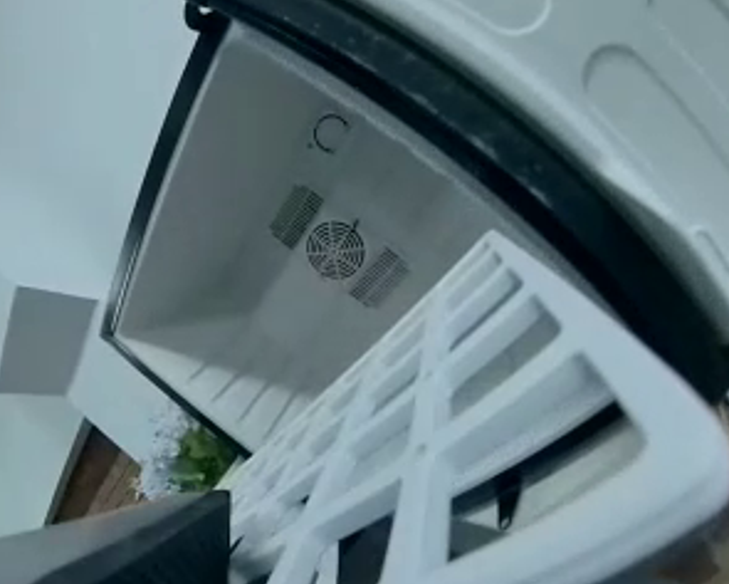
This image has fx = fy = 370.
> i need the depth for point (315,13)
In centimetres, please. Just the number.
17.3
